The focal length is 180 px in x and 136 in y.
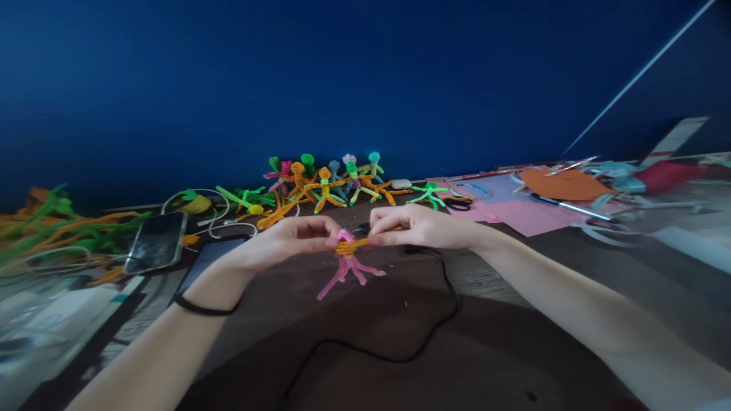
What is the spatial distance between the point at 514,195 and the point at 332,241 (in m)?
0.483

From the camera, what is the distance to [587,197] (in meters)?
0.408

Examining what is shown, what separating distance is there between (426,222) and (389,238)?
43 mm

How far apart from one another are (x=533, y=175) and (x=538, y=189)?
65 millimetres

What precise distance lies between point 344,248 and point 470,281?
8.40 inches

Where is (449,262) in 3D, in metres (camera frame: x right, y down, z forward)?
(0.146, 0.119, 0.294)

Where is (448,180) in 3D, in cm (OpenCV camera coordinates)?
(25.4, -10.0, 51.5)

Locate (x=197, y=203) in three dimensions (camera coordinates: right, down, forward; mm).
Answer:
(-356, -11, 403)

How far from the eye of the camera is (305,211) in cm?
43.2

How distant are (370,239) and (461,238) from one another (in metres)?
0.086

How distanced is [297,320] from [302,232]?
6.10 inches

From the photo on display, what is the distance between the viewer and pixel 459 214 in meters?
0.397

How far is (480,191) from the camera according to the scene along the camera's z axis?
0.458m

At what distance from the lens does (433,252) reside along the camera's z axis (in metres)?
0.311

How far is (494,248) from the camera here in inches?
6.85

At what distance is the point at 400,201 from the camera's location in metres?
0.451

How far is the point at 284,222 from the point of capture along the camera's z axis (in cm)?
19.0

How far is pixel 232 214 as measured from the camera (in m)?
0.428
